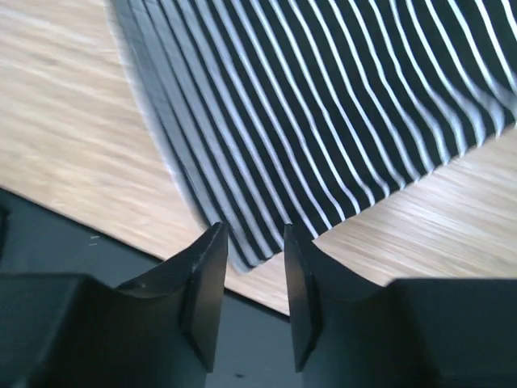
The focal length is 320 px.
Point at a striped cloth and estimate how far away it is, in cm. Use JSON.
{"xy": [300, 111], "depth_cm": 19.8}
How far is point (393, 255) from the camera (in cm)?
20.2
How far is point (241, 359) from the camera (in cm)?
24.2
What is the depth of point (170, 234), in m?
0.239
